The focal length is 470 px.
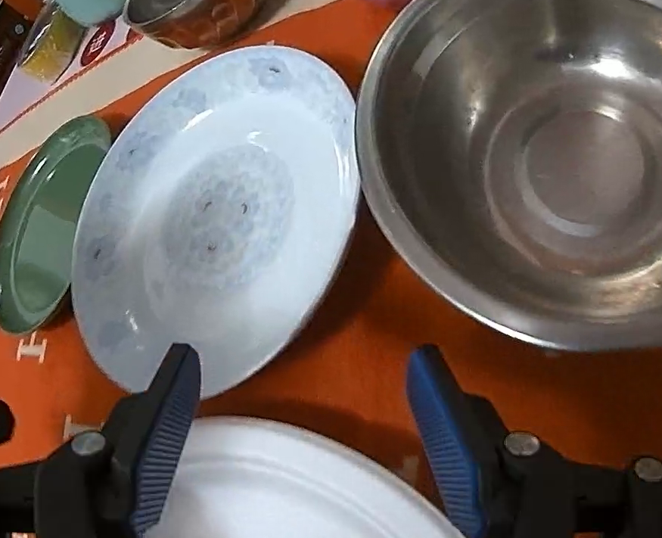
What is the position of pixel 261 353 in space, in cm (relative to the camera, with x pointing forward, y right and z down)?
(16.8, -2.5, 3.2)

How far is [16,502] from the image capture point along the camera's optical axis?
0.06 meters

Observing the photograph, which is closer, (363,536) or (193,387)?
(193,387)

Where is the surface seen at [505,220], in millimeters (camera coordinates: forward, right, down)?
(159, 63, -17)

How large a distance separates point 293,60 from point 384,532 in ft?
0.66

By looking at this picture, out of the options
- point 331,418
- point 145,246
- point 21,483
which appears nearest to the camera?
point 21,483

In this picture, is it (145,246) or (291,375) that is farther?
(145,246)

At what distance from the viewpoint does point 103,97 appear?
0.34 m

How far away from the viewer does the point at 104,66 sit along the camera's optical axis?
36.7cm

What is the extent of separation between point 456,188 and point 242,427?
117 mm

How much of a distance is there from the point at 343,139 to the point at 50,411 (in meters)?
0.25

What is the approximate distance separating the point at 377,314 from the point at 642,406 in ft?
0.35

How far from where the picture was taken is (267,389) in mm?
189

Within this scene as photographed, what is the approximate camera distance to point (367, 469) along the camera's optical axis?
0.461 feet

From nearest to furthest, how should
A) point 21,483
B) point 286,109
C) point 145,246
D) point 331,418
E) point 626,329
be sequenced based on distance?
point 21,483, point 626,329, point 331,418, point 286,109, point 145,246

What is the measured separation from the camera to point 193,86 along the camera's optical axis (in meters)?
0.24

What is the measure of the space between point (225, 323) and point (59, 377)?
0.15 meters

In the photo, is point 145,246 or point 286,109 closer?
point 286,109

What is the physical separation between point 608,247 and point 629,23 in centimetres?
8.8

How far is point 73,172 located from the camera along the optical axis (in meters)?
0.31

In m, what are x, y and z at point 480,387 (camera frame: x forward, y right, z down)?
(0.152, 0.052, 0.041)

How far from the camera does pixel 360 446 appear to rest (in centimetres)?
16.5

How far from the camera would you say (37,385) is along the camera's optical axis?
0.883ft
